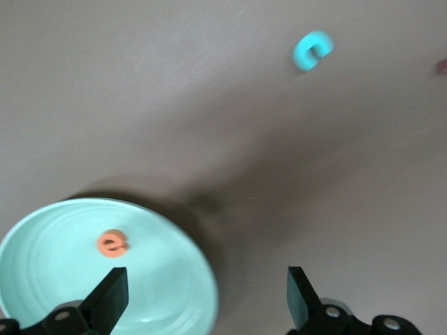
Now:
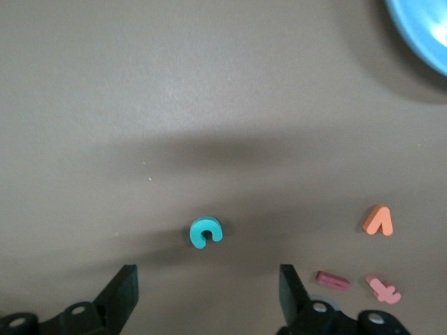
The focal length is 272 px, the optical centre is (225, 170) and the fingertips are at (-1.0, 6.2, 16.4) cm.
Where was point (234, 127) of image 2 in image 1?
out of view
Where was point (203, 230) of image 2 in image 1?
[307, 48]
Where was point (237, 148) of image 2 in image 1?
out of view
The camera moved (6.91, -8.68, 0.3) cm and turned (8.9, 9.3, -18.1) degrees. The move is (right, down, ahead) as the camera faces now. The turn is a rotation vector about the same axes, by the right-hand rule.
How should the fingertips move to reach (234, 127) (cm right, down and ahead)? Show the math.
Same point in image 1: out of view, so can't triangulate
Depth by eye ~ 20.3 cm
Right of the camera = (x - centre x) * depth / focal length = (234 - 225) * 20.3 / 272 = 0.7 cm
Down from the camera = (y - centre y) * depth / focal length = (127 - 170) * 20.3 / 272 = -3.2 cm
Offset = (right, down, depth) - fingertips = (0.7, -3.2, 20.3) - (-1.0, 6.2, 16.4) = (1.7, -9.4, 3.9) cm
Between the fingers? no
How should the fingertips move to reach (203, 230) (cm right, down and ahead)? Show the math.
Same point in image 1: (307, 48)
Lens distortion: small
With the camera's turn undone = (307, 48) rotated by (-8.9, -9.3, 18.1) degrees = (283, 121)
Parallax in y = 121 - 230 = -109 px
Pixels from centre = 121 - 170 = -49 px
Depth = (focal length * move down - pixels from centre * move ahead) / parallax = (272 * (-8.68) - (-49) * 0.3) / (-109) = (-2360.96 - (-14.7)) / (-109) = -2346.26 / (-109) = 21.5 cm
Right of the camera = (x - centre x) * depth / focal length = (203 - 225) * 21.5 / 272 = -1.7 cm
Down from the camera = (y - centre y) * depth / focal length = (230 - 170) * 21.5 / 272 = 4.7 cm
Offset = (right, down, depth) - fingertips = (-1.7, 4.7, 21.5) - (-1.0, 6.2, 16.4) = (-0.7, -1.5, 5.1) cm
Between the fingers? no
